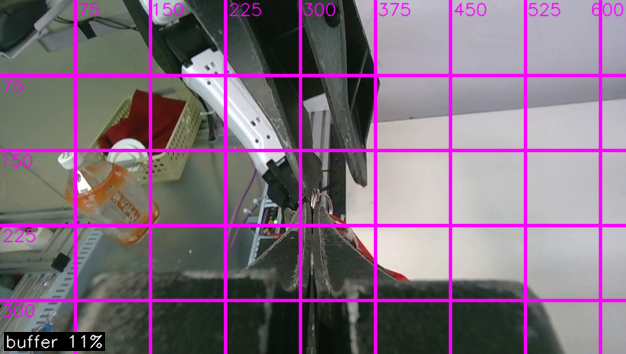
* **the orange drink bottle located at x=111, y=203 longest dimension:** 0.173 metres
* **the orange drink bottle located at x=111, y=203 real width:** 0.105 metres
